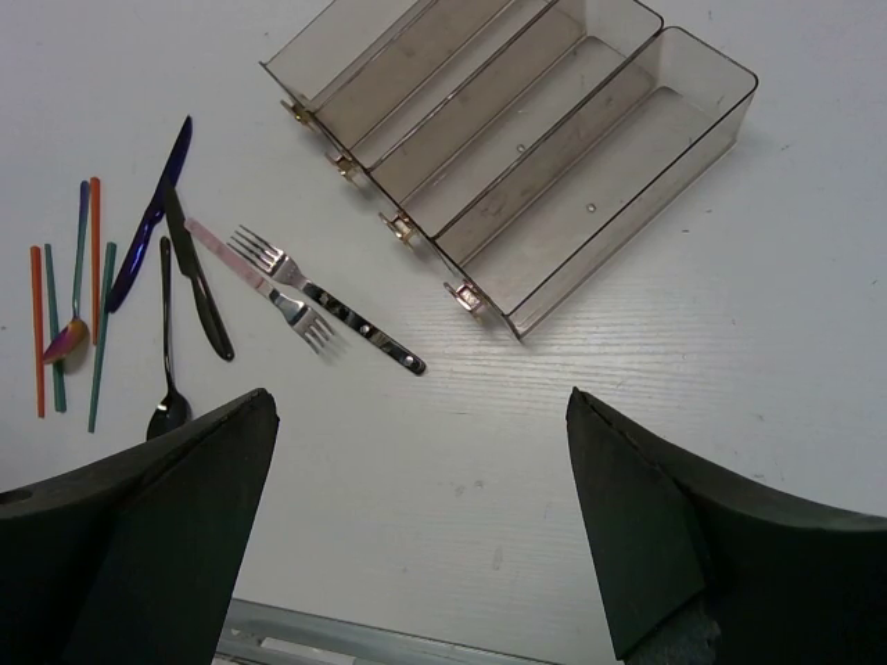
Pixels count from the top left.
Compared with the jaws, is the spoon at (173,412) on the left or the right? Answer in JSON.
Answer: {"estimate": "left"}
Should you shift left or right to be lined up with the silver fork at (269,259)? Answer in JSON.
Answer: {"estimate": "left"}
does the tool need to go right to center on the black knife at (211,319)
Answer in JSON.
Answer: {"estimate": false}
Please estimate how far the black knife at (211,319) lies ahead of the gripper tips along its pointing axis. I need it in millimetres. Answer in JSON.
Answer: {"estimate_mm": 237}
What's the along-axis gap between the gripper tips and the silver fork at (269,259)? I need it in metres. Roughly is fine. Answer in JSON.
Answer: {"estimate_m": 0.28}
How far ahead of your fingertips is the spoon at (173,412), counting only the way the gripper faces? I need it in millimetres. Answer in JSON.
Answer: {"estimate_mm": 163}
